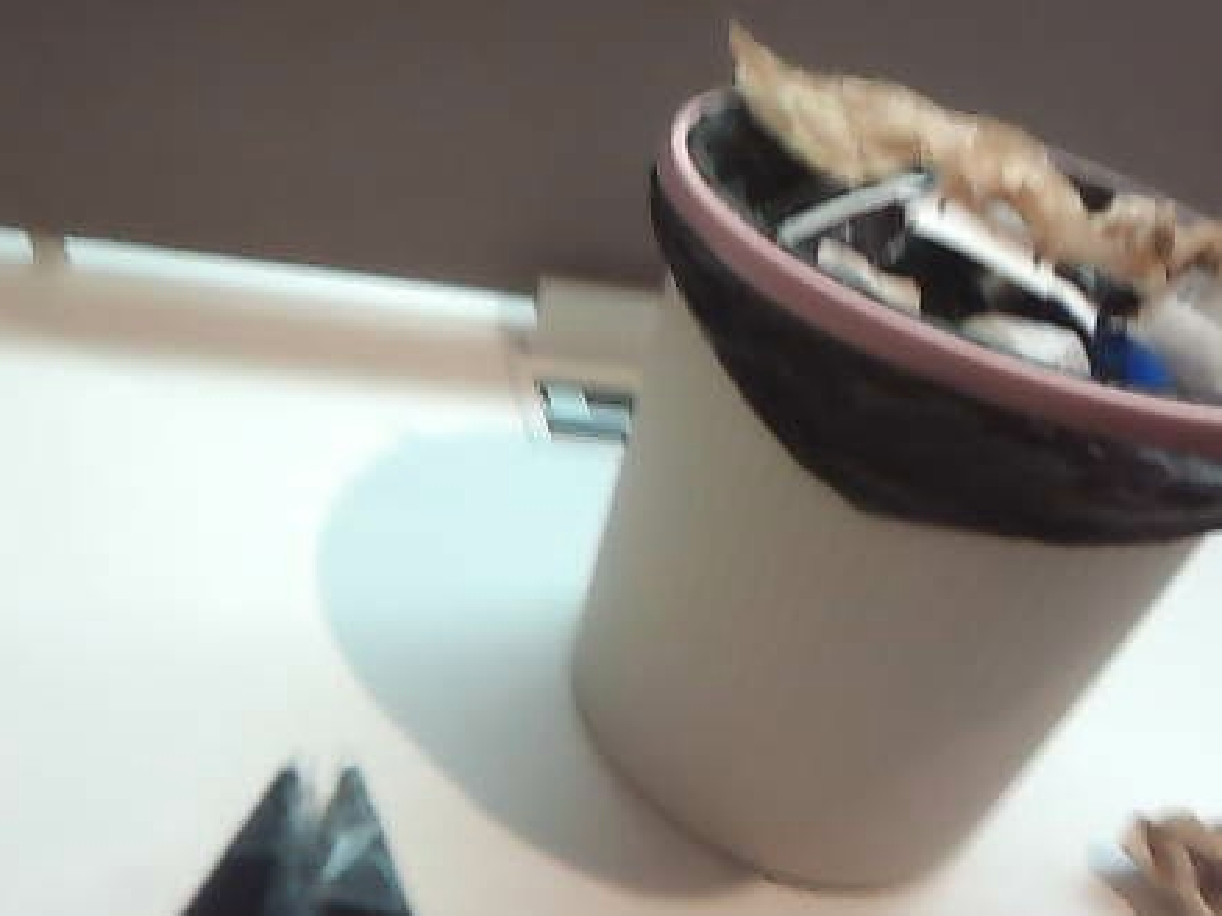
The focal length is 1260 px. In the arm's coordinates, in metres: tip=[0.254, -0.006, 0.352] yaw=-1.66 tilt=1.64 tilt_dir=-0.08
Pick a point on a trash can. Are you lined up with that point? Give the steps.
Trash can: pixel (886, 533)
Where the gripper would land if it went straight down: below the image
Error right in the image: about 0.183 m
Error up in the image: about 0.276 m
Image right, in the arm's axes = (cos(yaw), sin(yaw)) = (cos(-1.66), sin(-1.66)) = (-0.089, -0.996)
Image up, in the arm's axes = (-sin(yaw), cos(yaw)) = (0.996, -0.089)
Move = error right * image right + error up * image up = 0.183 * (-0.089, -0.996) + 0.276 * (0.996, -0.089) = (0.259, -0.207) m
Goal = tip + move = (0.254, -0.006) + (0.259, -0.207) = (0.513, -0.213) m
Distance to move = sqrt(0.259^2 + (-0.207)^2) = 0.332 m
Lined up (within 0.02 m)? 0.332 >= 0.02, so no
